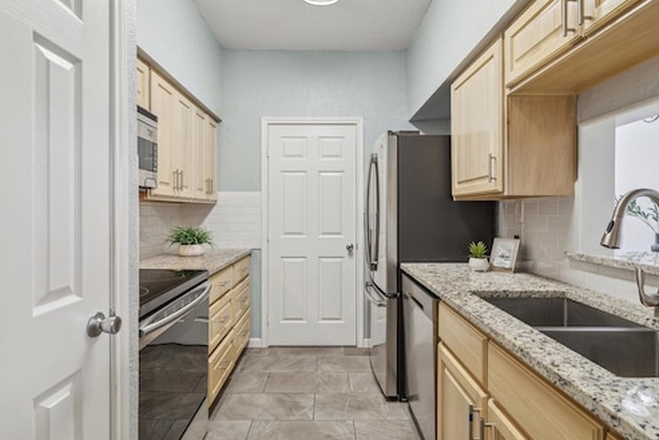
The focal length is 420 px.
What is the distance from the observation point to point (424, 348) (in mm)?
2113

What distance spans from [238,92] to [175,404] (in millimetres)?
2844

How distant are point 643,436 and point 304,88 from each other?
3614 mm

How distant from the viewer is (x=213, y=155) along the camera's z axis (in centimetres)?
364

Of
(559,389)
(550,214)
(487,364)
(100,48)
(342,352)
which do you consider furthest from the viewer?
(342,352)

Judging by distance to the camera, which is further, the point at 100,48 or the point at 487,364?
the point at 487,364

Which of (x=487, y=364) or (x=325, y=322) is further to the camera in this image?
(x=325, y=322)

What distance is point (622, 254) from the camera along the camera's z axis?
1665 mm

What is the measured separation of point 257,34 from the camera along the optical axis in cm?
349

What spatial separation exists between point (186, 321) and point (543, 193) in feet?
5.57

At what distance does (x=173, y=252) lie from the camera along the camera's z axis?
3310mm

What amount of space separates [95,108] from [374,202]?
7.18ft

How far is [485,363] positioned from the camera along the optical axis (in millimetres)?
1367

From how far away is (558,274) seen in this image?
2020mm

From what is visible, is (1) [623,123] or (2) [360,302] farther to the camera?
(2) [360,302]

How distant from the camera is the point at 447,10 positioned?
258cm

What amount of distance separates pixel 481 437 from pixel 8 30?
1632 mm

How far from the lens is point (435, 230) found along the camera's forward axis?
104 inches

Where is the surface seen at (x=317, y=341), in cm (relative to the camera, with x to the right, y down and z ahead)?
(-11, 112, 391)

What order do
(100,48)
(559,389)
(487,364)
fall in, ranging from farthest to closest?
(487,364) → (100,48) → (559,389)

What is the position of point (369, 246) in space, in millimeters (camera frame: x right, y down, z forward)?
(305, 203, 3225)

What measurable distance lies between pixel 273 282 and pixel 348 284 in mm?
693

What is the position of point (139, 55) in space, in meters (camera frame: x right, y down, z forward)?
(-1.00, -0.87, 2.19)
